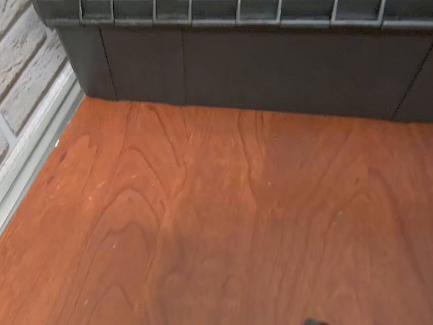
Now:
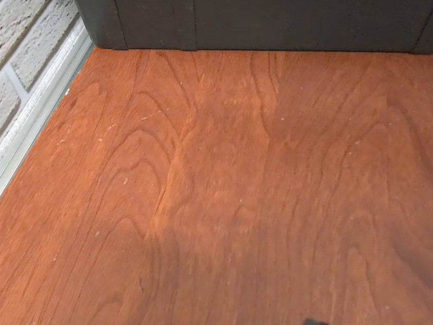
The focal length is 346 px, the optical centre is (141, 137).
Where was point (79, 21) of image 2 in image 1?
[68, 63]
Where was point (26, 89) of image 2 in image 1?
[15, 133]
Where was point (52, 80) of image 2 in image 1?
[42, 121]
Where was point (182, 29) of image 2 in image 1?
[172, 86]
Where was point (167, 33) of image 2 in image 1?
[158, 88]
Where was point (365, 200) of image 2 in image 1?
[349, 275]
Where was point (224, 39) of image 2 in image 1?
[213, 98]
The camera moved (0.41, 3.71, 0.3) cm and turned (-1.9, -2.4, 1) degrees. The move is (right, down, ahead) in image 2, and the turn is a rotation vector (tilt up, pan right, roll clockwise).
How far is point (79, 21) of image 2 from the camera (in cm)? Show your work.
In image 1: (68, 63)
Lens distortion: small, but non-square pixels can throw off triangulation
Depth by eye ~ 46.8 cm
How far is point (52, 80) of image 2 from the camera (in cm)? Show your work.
In image 1: (42, 121)
Lens distortion: small
Without the rotation = (42, 121) rotated by (1.9, 2.4, -1) degrees = (57, 111)
Parallax in y = 111 - 80 = 31 px
Pixels from centre = 111 - 137 = -26 px
Depth = (focal length * move down - pixels from centre * move ahead) / parallax = (346 * 3.71 - (-26) * 0.3) / 31 = (1283.66 - (-7.8)) / 31 = 1291.46 / 31 = 41.7 cm
